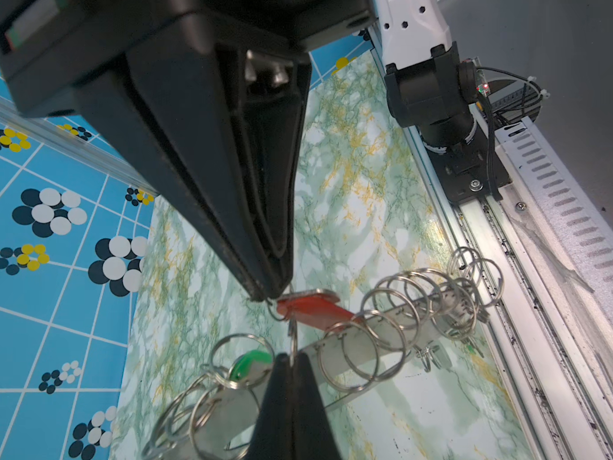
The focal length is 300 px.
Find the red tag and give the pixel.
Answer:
[310,308]

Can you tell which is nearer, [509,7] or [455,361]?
[455,361]

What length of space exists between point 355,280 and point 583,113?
320 millimetres

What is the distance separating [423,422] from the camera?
0.347 metres

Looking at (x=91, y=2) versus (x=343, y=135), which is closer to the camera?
(x=91, y=2)

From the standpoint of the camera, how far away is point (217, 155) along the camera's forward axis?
71 millimetres

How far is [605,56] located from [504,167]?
161mm

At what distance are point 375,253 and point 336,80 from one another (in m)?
0.357

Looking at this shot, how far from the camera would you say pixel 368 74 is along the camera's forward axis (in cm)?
54.9

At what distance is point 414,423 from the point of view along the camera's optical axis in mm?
350

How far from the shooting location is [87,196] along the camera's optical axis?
737 mm

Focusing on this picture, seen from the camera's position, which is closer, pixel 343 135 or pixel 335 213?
pixel 335 213

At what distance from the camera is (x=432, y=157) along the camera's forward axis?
0.424 metres

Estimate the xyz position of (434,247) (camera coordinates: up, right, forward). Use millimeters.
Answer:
(-18, 159, 393)

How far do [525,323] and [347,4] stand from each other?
1.141 ft

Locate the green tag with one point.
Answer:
(250, 363)

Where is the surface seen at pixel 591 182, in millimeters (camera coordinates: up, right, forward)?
(48, 293, 324)

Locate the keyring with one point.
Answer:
(340,352)

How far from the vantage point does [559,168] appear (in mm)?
342

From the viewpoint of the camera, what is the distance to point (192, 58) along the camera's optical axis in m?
0.058
